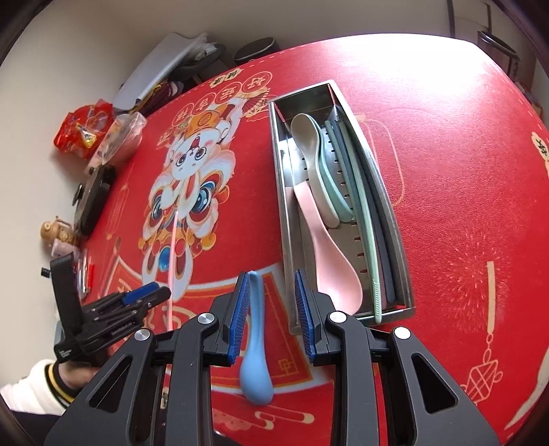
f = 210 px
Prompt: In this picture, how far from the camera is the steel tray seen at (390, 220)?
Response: Estimated at 14.6 cm.

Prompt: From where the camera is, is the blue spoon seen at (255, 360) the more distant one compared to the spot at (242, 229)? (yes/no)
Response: no

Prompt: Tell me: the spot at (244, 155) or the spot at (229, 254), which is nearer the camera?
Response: The spot at (229, 254) is nearer.

